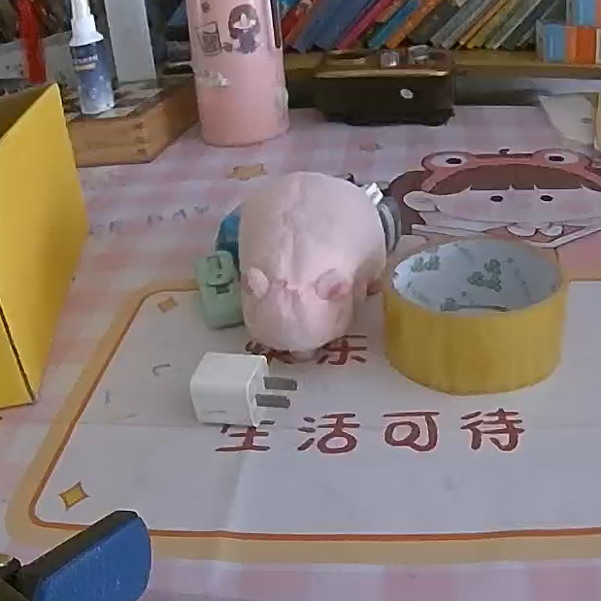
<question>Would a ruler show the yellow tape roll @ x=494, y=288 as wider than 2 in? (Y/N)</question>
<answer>Y</answer>
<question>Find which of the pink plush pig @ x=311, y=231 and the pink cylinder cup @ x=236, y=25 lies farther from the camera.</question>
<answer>The pink cylinder cup</answer>
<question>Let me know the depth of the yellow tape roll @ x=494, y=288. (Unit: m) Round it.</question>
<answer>0.39 m</answer>
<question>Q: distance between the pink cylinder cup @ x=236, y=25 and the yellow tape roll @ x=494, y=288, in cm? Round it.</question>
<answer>36 cm</answer>
